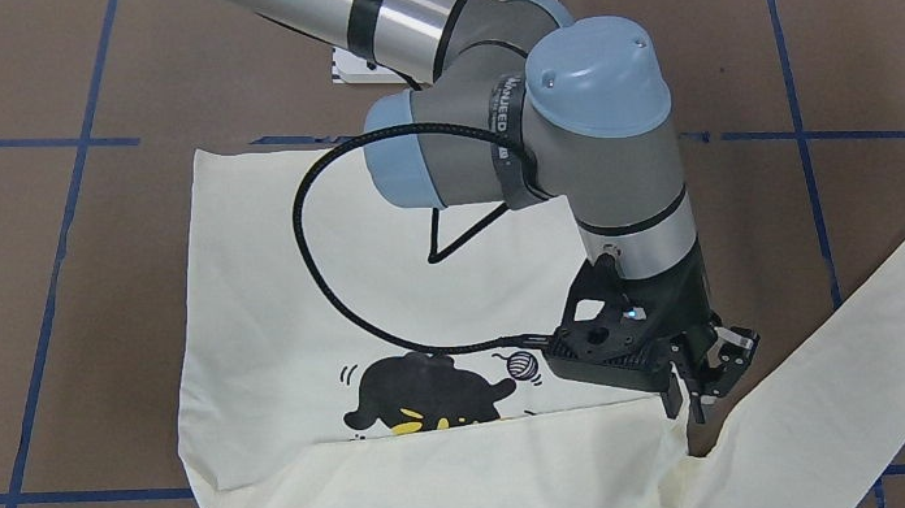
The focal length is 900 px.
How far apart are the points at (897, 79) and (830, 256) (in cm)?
27.4
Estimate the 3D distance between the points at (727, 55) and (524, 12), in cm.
50.2
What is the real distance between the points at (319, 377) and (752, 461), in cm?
42.1
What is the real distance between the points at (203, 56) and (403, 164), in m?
0.59
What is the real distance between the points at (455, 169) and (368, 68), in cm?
53.2
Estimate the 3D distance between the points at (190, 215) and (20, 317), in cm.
19.2
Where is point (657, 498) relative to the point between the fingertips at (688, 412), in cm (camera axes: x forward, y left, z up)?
9.6, 1.0, -8.4
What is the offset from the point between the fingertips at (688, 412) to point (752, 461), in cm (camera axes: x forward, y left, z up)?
11.1, -8.2, -5.2
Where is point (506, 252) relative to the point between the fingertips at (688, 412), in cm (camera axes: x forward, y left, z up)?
20.0, 15.1, 15.7
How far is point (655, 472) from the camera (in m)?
0.82
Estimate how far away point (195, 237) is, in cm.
92.2
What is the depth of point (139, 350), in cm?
87.8
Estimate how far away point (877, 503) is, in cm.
84.6
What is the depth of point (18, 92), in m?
0.99
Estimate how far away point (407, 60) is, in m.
0.66
